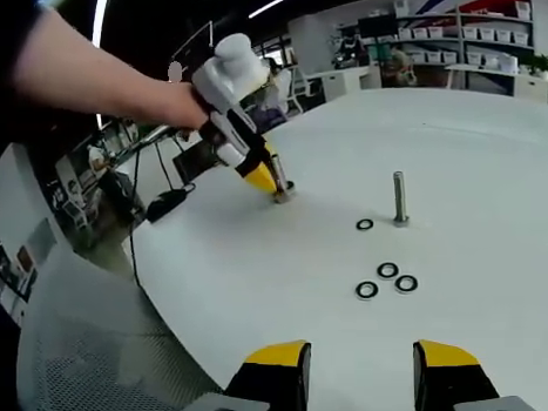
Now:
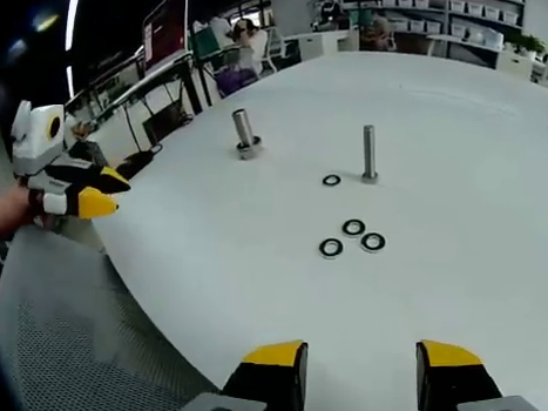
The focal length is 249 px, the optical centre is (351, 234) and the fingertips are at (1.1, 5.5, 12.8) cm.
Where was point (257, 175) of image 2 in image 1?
[292, 221]
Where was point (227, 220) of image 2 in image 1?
[264, 264]
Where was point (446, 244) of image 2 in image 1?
[475, 282]
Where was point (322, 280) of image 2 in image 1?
[357, 320]
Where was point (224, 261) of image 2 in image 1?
[263, 303]
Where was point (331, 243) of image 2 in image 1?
[366, 286]
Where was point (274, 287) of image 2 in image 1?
[311, 327]
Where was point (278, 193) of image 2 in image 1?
[314, 238]
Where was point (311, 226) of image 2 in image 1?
[346, 269]
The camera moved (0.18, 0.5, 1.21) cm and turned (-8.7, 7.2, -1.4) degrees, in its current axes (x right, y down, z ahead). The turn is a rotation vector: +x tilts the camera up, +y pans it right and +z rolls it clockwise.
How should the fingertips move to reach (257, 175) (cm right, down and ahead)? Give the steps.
Match in image 1: (292, 221)
Lens distortion: small
With the camera's turn undone = (292, 221) rotated by (8.7, -7.2, 1.4) degrees = (257, 179)
Parallax in y = 179 - 175 = 4 px, too small to triangulate
Estimated depth ≈ 28.0 cm
Right of the camera ≈ -11.3 cm
Down from the camera ≈ -7.2 cm
Offset = (right, down, depth) - fingertips = (-11.3, -7.2, 28.0) - (1.1, 5.5, 12.8) = (-12.4, -12.7, 15.2) cm
Between the fingers? no
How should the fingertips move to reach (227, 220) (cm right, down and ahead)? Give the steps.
Match in image 1: (264, 264)
Lens distortion: too large to triangulate
Estimated depth ≈ 23.4 cm
Right of the camera ≈ -12.8 cm
Down from the camera ≈ -1.5 cm
Offset = (right, down, depth) - fingertips = (-12.8, -1.5, 23.4) - (1.1, 5.5, 12.8) = (-13.9, -7.0, 10.6) cm
Between the fingers? no
